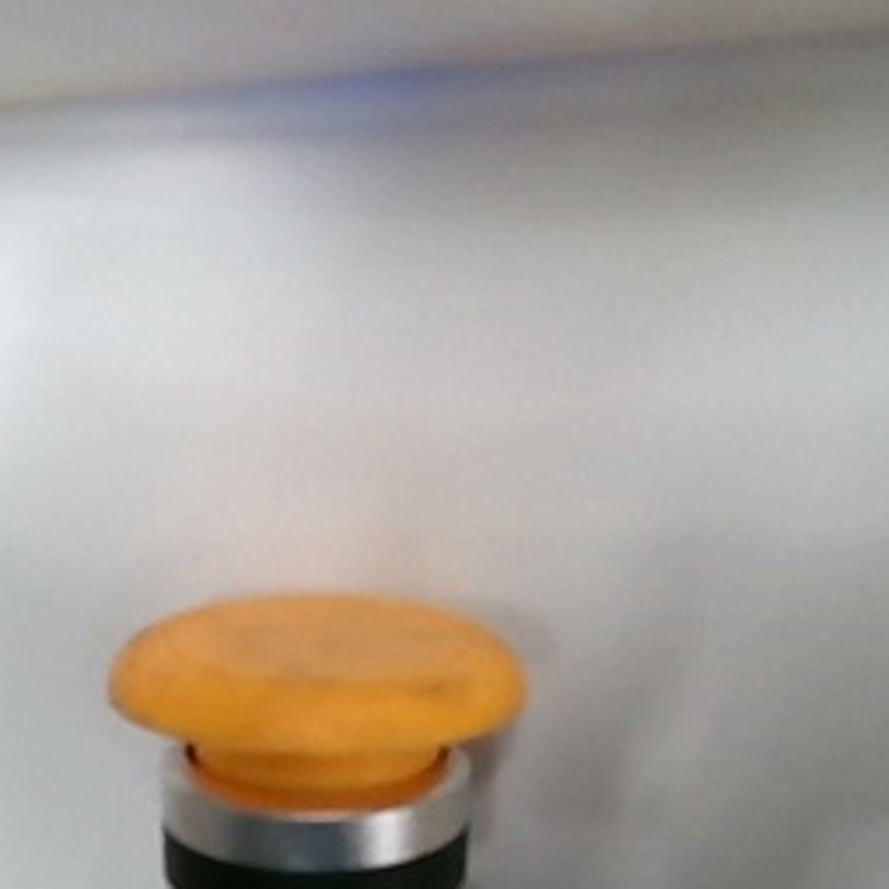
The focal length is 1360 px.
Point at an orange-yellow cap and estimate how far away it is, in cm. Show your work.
Location: (302, 698)
Edges: (113, 701), (519, 701)
Size in pixels = 519 − 113 = 406 px
Physical size ≈ 4.1 cm
Depth = focal length × physical size ÷ size in pixels = 1360 × 4.1 ÷ 406 = 13.7 cm
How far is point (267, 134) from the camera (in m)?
0.136
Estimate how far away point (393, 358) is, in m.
0.142
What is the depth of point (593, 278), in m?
0.139
